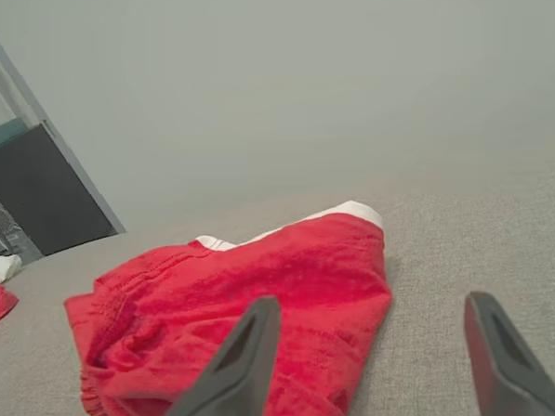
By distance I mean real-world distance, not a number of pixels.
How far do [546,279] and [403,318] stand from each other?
0.255 ft

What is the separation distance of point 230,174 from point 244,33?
0.778 ft

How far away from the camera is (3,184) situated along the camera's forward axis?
1553 mm

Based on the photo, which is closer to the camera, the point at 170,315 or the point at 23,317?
the point at 170,315

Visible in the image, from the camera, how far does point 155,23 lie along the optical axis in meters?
0.775

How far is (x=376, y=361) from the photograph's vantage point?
0.721 feet

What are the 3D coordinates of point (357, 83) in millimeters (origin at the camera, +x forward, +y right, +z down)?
(707, 121, -186)

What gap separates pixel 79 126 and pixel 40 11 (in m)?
0.185

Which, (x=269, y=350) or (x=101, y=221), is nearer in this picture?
(x=269, y=350)

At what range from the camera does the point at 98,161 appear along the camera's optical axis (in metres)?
0.947

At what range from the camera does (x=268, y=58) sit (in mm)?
739

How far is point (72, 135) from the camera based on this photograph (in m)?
0.936

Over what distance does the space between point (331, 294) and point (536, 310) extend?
0.351ft

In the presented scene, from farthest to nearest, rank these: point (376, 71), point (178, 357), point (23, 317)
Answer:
1. point (376, 71)
2. point (23, 317)
3. point (178, 357)

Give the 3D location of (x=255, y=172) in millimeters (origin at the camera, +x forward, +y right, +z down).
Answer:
(843, -36, -61)

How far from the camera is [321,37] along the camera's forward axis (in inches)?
27.44

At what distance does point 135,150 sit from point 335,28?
1.408ft

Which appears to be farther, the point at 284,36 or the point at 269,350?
the point at 284,36

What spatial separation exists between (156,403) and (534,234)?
22.1 centimetres

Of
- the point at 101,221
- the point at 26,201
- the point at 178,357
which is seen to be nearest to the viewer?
the point at 178,357

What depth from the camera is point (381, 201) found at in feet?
1.245

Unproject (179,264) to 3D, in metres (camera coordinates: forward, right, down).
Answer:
(0.280, -0.056, 0.033)

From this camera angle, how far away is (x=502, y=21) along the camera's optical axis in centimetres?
60.1
